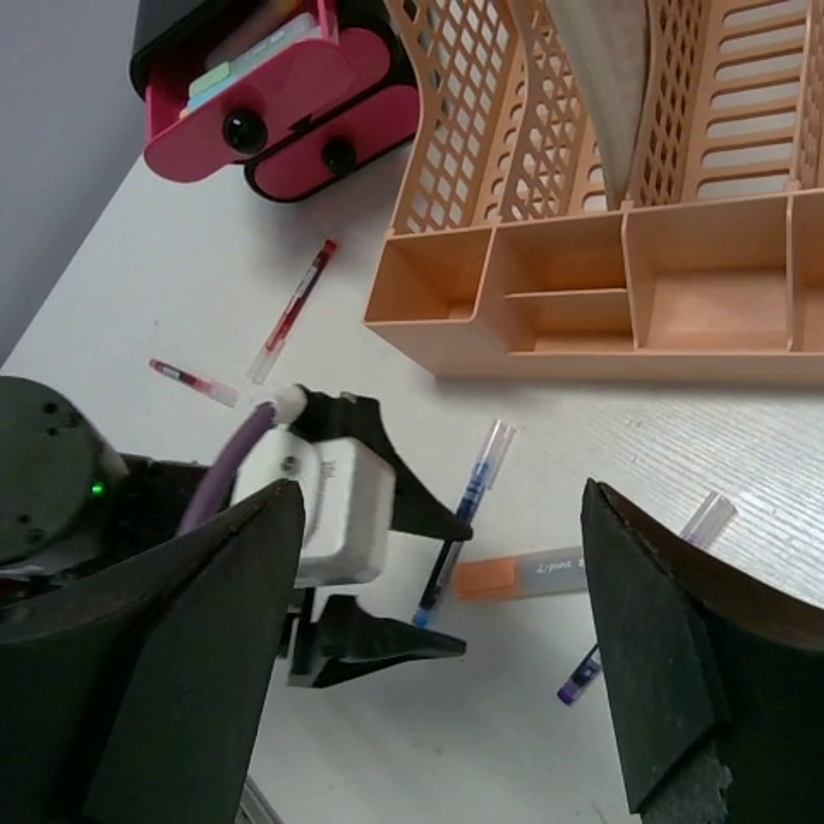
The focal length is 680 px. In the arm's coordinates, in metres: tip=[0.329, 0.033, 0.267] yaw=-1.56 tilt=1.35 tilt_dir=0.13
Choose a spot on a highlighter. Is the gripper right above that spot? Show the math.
Highlighter: pixel (522, 574)
Where the gripper would land: (682, 631)
Offset right in the image ~ -0.086 m
Offset up in the image ~ 0.036 m
Image right, in the arm's axes = (cos(yaw), sin(yaw)) = (cos(-1.56), sin(-1.56)) = (0.011, -1.000)
Image up, in the arm's axes = (-sin(yaw), cos(yaw)) = (1.000, 0.011)
Move = offset right * image right + offset up * image up = -0.086 * (0.011, -1.000) + 0.036 * (1.000, 0.011) = (0.035, 0.086) m
Goal = tip + move = (0.329, 0.033) + (0.035, 0.086) = (0.364, 0.119) m
Length of the move = sqrt(0.035**2 + 0.086**2) = 0.093 m
Lined up (within 0.02 m)? 0.093 >= 0.02, so no
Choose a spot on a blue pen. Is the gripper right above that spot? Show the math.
Blue pen: pixel (471, 498)
Where the gripper would land: (682, 631)
Offset right in the image ~ -0.124 m
Offset up in the image ~ 0.090 m
Image right, in the arm's axes = (cos(yaw), sin(yaw)) = (cos(-1.56), sin(-1.56)) = (0.011, -1.000)
Image up, in the arm's axes = (-sin(yaw), cos(yaw)) = (1.000, 0.011)
Move = offset right * image right + offset up * image up = -0.124 * (0.011, -1.000) + 0.090 * (1.000, 0.011) = (0.089, 0.125) m
Goal = tip + move = (0.329, 0.033) + (0.089, 0.125) = (0.418, 0.158) m
Length of the move = sqrt(0.089**2 + 0.125**2) = 0.153 m
Lined up (within 0.02 m)? 0.153 >= 0.02, so no
